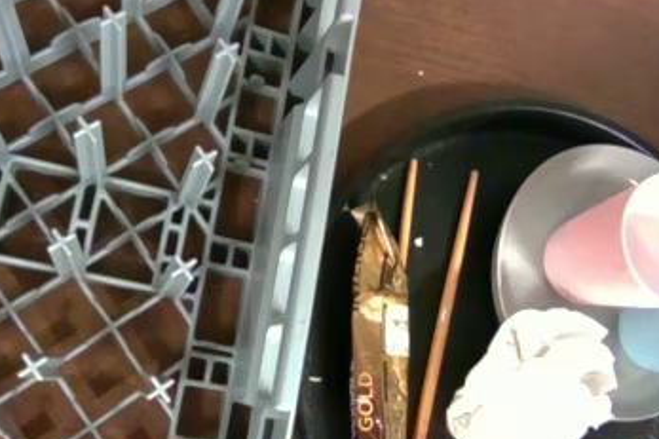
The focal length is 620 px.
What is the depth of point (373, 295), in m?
0.363
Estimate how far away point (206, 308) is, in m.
0.357
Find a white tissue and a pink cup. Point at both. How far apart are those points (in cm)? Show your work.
White tissue: pixel (528, 403), depth ≈ 35.1 cm
Pink cup: pixel (642, 253), depth ≈ 33.7 cm
Offset across the image ≈ 10.3 cm
Depth offset = 35.1 − 33.7 = 1.4 cm
Distance = √(offset across the image² + depth offset²) = √(10.3² + 1.4²) = 10.4 cm
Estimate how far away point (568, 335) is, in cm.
36.3
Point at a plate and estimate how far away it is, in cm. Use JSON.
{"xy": [587, 173], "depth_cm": 41.8}
